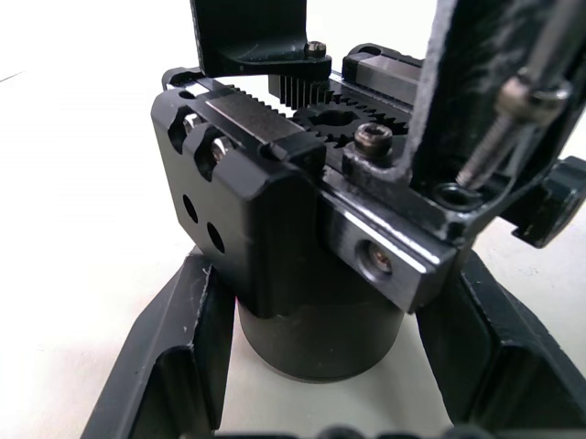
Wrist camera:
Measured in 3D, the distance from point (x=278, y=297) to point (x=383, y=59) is 2 inches.
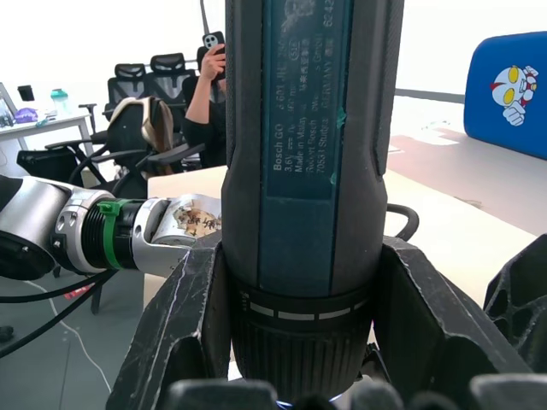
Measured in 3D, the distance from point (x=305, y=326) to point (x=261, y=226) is 1 inch.
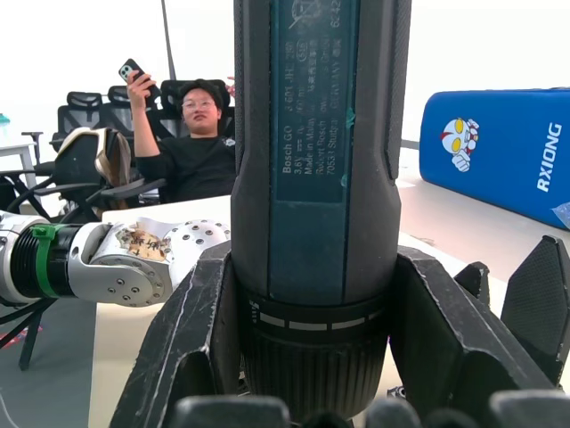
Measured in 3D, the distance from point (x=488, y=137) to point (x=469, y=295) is 25 inches.
